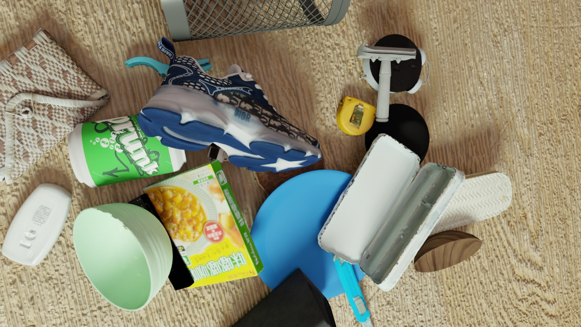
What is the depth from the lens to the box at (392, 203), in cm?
61.5
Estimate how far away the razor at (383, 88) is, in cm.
65.7
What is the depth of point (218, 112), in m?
0.521
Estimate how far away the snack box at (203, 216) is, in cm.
59.6
